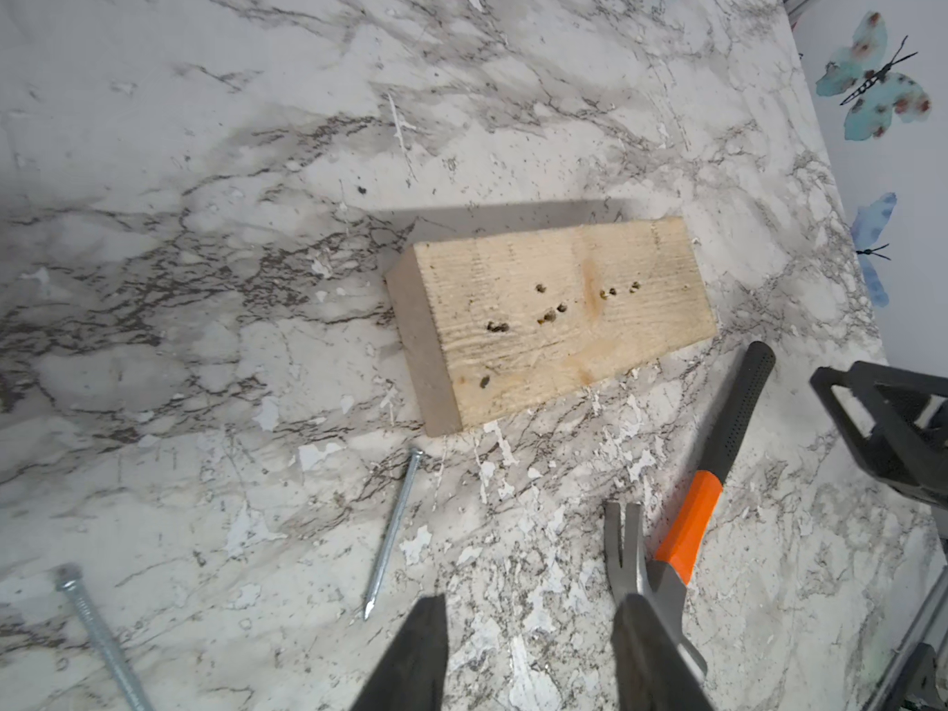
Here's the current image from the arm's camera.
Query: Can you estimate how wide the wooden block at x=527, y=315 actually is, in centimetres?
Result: about 7.8 centimetres
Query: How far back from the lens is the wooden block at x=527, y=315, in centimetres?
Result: about 22.5 centimetres
